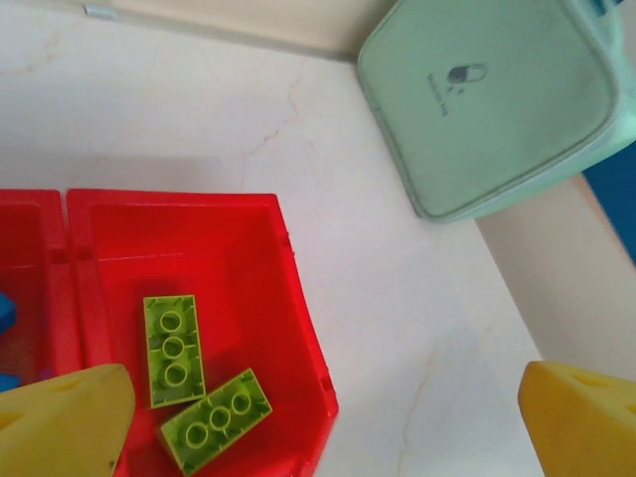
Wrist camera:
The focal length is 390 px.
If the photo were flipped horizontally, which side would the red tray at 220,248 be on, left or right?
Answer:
right
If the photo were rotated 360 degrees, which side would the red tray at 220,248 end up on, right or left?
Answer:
left
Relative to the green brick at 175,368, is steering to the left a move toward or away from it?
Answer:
toward
